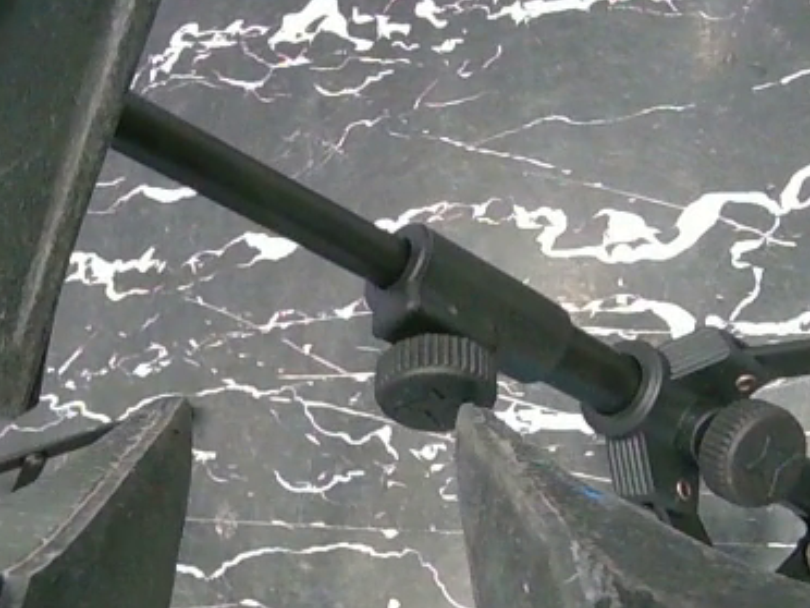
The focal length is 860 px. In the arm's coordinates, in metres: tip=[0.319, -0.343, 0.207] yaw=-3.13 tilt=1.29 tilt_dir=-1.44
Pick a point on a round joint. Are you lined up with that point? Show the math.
Round joint: at (432, 375)
Where the gripper would land if lowered straight down: (528, 552)
Error right in the picture ≈ 0.016 m (as if seen from straight overhead; perspective puts the point's pixel left of the landing spot)
Error up in the picture ≈ 0.011 m
Picture right, in the arm's axes = (cos(yaw), sin(yaw)) = (cos(-3.13), sin(-3.13)) = (-1.000, -0.012)
Picture up, in the arm's axes = (-sin(yaw), cos(yaw)) = (0.012, -1.000)
Move = error right · picture right + error up · picture up = 0.016 · (-1.000, -0.012) + 0.011 · (0.012, -1.000) = (-0.016, -0.011) m
Goal = tip + move = (0.319, -0.343) + (-0.016, -0.011) = (0.303, -0.354) m
Distance to move = √((-0.016)² + (-0.011)²) = 0.019 m
Lined up (within 0.02 m)? 0.019 < 0.02, so yes
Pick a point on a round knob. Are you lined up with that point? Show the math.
Round knob: at (752, 452)
Where the gripper would land if lowered straight down: (528, 552)
Error right in the picture ≈ 0.071 m
Error up in the picture ≈ 0.003 m
Picture right, in the arm's axes = (cos(yaw), sin(yaw)) = (cos(-3.13), sin(-3.13)) = (-1.000, -0.012)
Picture up, in the arm's axes = (-sin(yaw), cos(yaw)) = (0.012, -1.000)
Move = error right · picture right + error up · picture up = 0.071 · (-1.000, -0.012) + 0.003 · (0.012, -1.000) = (-0.071, -0.004) m
Goal = tip + move = (0.319, -0.343) + (-0.071, -0.004) = (0.248, -0.347) m
Distance to move = √((-0.071)² + (-0.004)²) = 0.071 m
Lined up (within 0.02 m)? 0.071 ≥ 0.02, so no
